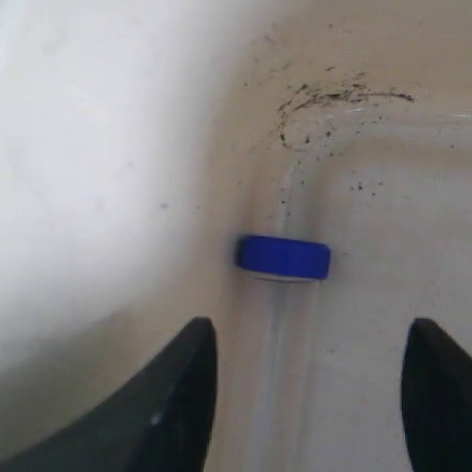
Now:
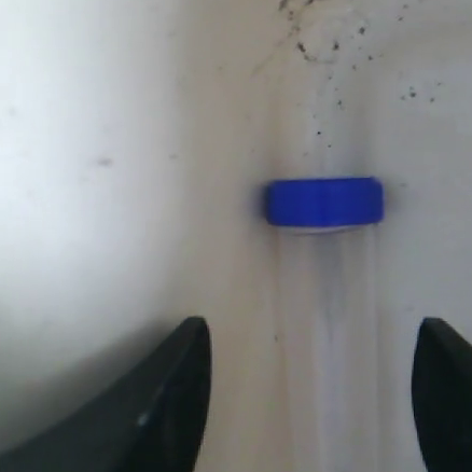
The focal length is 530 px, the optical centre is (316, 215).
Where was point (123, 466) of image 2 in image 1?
on the gripper
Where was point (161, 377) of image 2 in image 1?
on the gripper
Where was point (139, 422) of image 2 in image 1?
on the gripper
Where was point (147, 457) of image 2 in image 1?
on the gripper
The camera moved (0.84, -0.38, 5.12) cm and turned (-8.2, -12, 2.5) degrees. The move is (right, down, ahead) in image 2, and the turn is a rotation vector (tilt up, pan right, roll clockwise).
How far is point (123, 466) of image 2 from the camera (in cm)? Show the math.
Same point in image 1: it moves with the camera, so can't triangulate
Depth by eye ≈ 6.8 cm
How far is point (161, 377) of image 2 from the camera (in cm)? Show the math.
Same point in image 1: it moves with the camera, so can't triangulate
Depth by eye ≈ 8.9 cm
